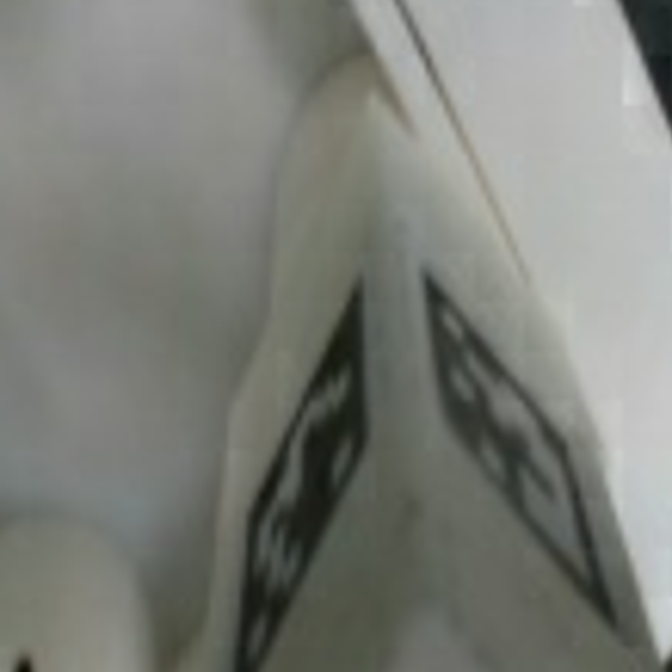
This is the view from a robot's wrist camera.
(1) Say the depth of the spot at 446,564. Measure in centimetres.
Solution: 6.8cm.
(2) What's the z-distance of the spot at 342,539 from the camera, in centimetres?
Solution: 7.9cm.
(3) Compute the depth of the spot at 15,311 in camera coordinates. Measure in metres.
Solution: 0.154m.
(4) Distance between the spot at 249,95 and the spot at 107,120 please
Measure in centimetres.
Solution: 2.1cm.
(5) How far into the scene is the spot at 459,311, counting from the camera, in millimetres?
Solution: 100mm.
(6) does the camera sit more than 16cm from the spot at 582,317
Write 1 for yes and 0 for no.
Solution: 0
